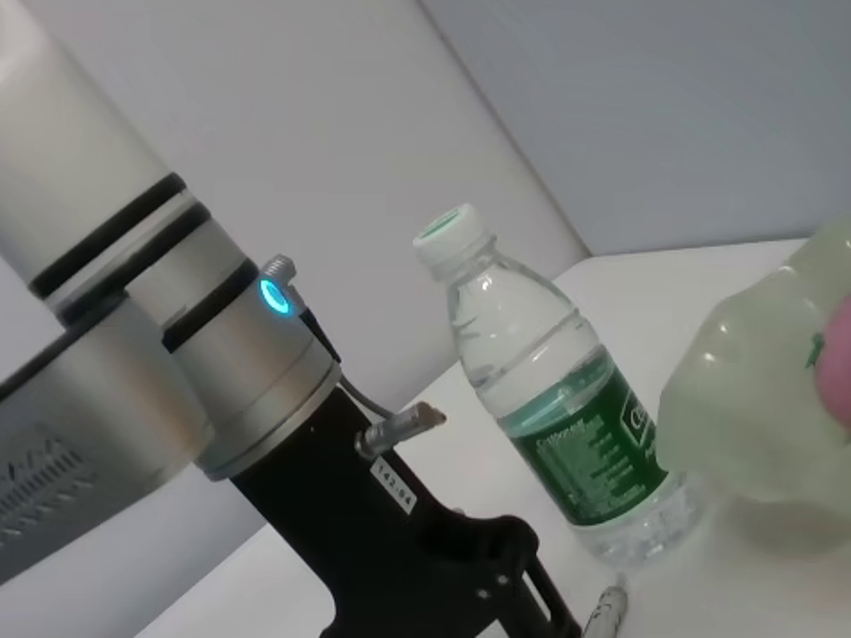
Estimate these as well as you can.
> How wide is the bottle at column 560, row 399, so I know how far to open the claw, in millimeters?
The bottle at column 560, row 399: about 58 mm.
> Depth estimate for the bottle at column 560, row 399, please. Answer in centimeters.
Roughly 46.6 cm.
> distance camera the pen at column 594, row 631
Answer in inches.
17.9 in.
